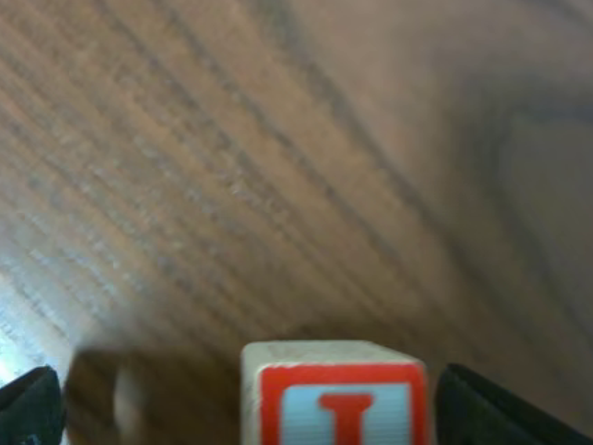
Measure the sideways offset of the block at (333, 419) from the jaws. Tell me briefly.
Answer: Measured left/right from the fingertips, the block at (333, 419) sits 0.6 in right.
